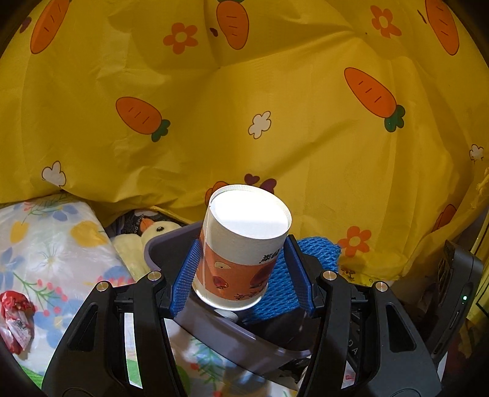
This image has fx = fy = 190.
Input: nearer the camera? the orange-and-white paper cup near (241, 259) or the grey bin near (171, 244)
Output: The orange-and-white paper cup
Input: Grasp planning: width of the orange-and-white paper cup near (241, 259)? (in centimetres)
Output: 5.0 cm
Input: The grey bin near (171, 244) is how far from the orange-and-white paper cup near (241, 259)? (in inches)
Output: 7.1 in
